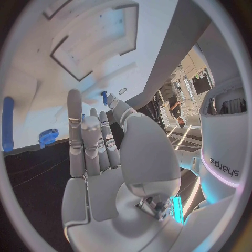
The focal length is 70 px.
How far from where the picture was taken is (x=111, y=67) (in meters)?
0.085

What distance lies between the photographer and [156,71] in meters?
0.160

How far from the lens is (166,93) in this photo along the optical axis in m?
1.499

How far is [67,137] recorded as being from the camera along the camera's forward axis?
0.274 metres

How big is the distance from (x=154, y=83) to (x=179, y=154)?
0.386m

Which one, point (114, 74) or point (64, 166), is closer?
point (114, 74)

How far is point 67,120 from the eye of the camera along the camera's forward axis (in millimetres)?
151

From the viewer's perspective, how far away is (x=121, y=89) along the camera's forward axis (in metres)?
0.161

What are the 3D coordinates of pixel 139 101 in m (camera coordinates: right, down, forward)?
(0.091, -0.111, 0.385)

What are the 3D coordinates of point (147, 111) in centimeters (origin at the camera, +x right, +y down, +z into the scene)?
(24.8, -11.4, 68.8)

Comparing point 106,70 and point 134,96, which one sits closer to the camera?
point 106,70

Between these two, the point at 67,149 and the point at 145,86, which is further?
the point at 67,149

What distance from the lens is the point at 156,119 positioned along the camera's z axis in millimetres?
669

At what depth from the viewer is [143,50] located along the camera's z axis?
80 mm

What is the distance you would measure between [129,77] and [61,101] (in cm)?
13.2

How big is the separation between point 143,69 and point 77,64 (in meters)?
0.131

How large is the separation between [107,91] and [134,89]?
0.332 feet
